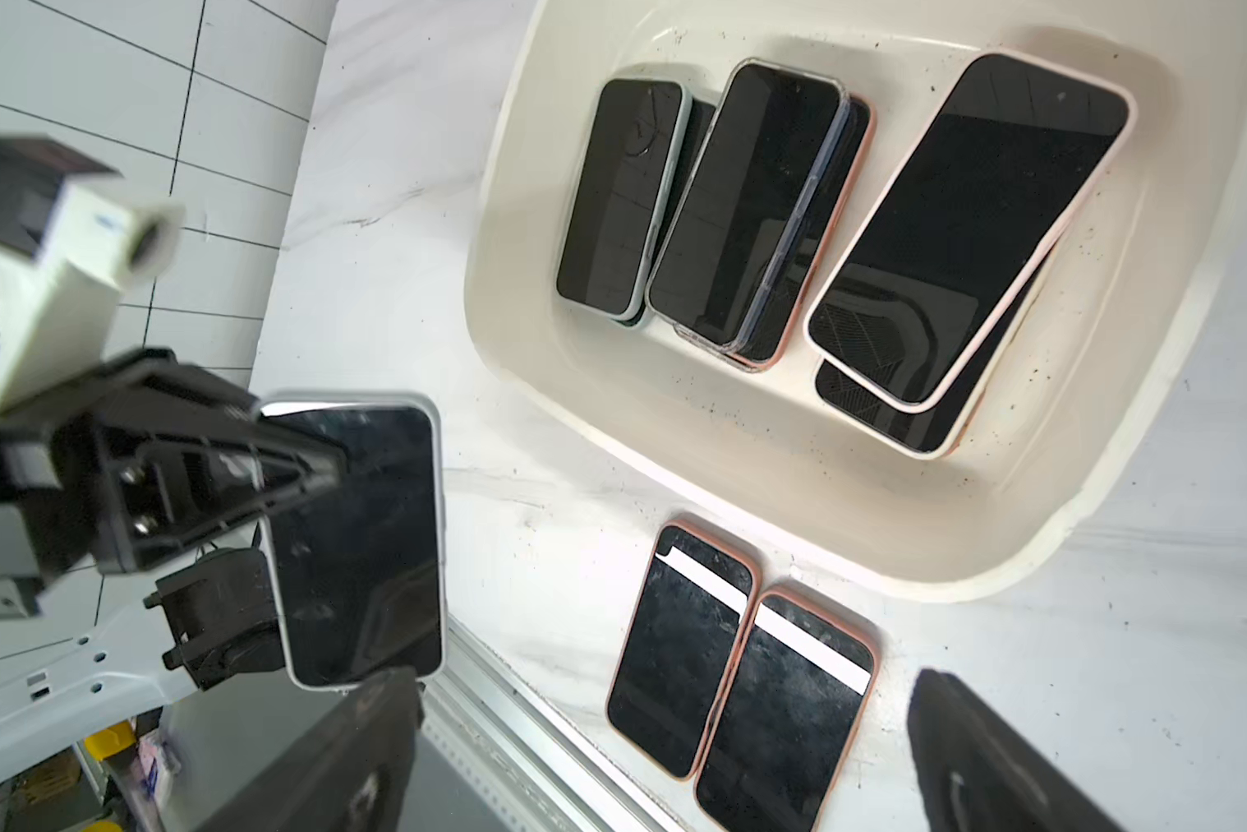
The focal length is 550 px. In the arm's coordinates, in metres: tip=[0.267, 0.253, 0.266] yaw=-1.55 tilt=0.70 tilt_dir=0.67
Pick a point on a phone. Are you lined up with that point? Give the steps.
Phone: at (966, 225)
Spot straight below the gripper: (853, 530)
Error right in the picture ≈ 0.054 m
Error up in the picture ≈ 0.134 m
Picture right, in the arm's axes = (cos(yaw), sin(yaw)) = (cos(-1.55), sin(-1.55)) = (0.021, -1.000)
Picture up, in the arm's axes = (-sin(yaw), cos(yaw)) = (1.000, 0.021)
Move = error right × picture right + error up × picture up = 0.054 × (0.021, -1.000) + 0.134 × (1.000, 0.021) = (0.135, -0.051) m
Target = tip + move = (0.267, 0.253) + (0.135, -0.051) = (0.402, 0.202) m
Distance to move = √(0.135² + (-0.051)²) = 0.144 m
Lined up (within 0.02 m)? 0.144 ≥ 0.02, so no
